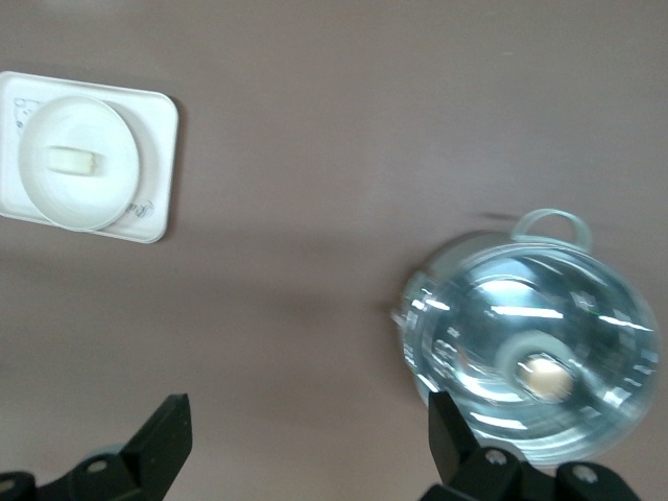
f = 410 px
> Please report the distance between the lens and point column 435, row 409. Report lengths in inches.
5.3 in
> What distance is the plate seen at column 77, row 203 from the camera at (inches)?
24.3 in
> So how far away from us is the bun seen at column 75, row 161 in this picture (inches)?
23.9 in
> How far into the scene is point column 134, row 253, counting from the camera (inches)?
24.3 in
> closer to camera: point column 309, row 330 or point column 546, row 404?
point column 546, row 404
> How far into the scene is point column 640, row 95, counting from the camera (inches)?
19.4 in
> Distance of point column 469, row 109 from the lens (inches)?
20.6 in
